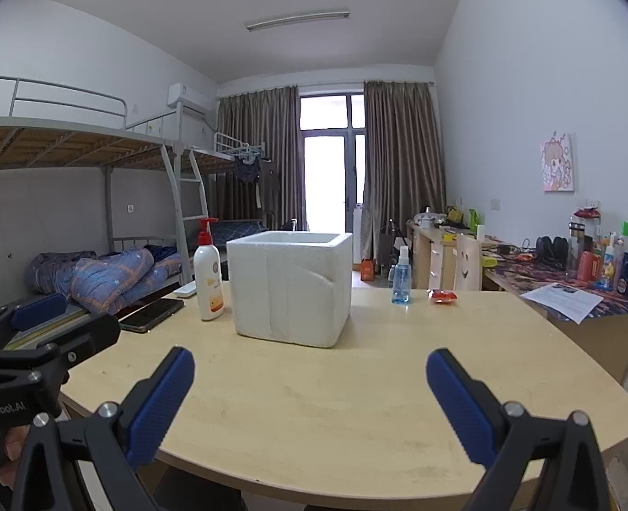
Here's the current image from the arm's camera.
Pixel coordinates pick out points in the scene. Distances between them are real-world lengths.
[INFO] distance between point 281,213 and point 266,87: 204 cm
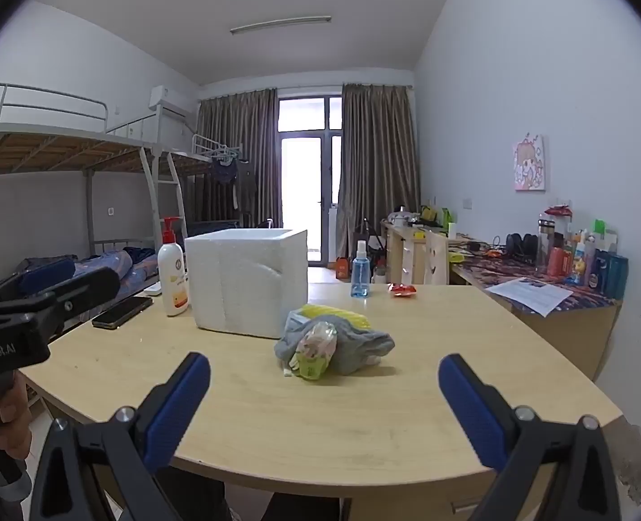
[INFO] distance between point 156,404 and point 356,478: 19 cm
